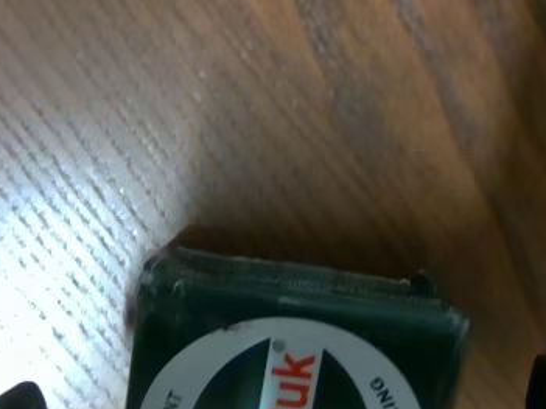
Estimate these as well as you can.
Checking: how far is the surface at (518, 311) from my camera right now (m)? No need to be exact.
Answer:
It's about 0.12 metres away.
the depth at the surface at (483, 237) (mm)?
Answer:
Roughly 115 millimetres from the viewpoint.
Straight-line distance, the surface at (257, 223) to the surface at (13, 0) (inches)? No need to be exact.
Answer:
It's about 3 inches.
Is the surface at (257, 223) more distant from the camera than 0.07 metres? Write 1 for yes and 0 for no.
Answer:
1
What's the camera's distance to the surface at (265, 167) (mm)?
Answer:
Approximately 112 millimetres.
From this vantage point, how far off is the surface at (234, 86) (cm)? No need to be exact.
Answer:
11 centimetres, roughly.
